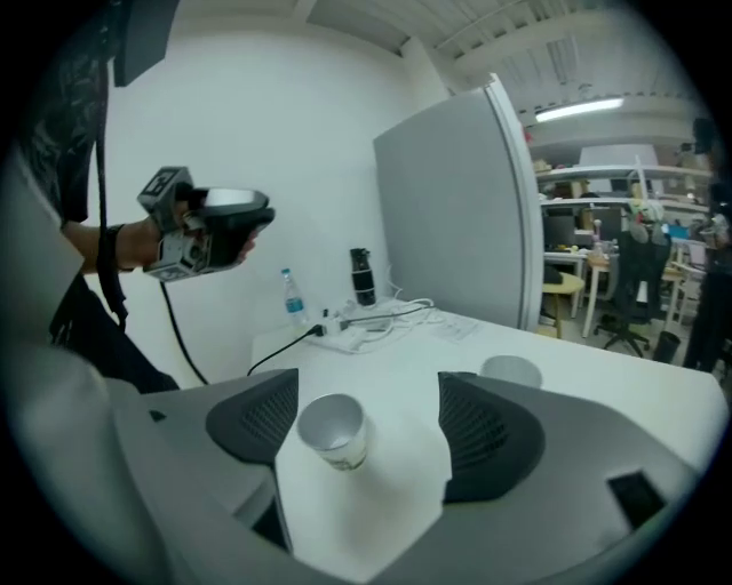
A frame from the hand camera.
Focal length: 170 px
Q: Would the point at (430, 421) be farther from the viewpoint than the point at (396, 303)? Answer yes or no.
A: no
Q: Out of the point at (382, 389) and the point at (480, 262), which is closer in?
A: point at (382, 389)
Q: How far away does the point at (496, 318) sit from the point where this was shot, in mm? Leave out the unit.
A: 499
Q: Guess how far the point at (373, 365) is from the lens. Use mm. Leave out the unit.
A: 376
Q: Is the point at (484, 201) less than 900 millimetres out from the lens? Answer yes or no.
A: yes
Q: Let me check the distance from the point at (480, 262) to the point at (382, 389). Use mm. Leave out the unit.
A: 486
